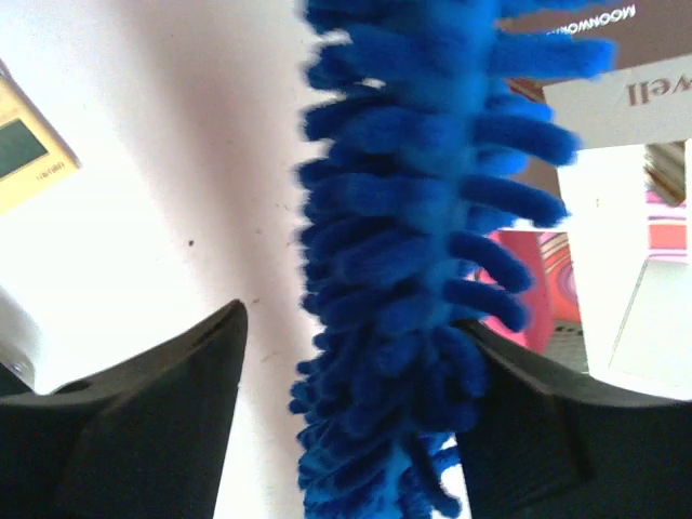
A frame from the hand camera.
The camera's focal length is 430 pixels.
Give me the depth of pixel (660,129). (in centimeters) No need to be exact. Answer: 18
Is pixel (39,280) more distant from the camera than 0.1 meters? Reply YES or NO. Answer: YES.
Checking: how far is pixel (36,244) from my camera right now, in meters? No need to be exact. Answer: 0.27
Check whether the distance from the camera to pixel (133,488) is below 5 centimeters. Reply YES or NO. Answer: NO.
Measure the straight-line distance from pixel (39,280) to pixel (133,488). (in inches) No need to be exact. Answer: 10
